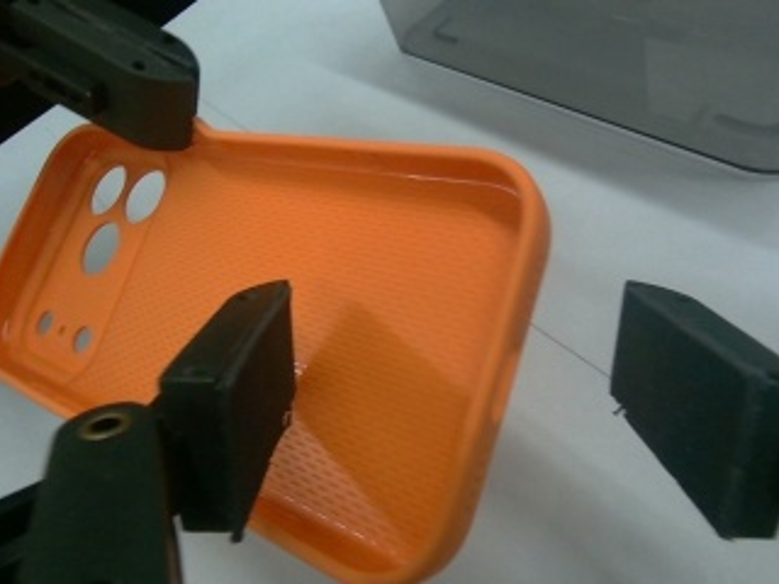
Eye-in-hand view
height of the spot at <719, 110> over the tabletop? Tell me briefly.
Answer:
Its height is 2 cm.
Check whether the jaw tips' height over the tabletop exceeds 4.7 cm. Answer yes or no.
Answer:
Yes.
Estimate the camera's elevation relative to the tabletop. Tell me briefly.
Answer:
It's 16 cm up.
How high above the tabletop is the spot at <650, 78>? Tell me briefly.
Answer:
Its height is 3 cm.
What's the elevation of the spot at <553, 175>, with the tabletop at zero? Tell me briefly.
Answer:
It's 0 cm up.
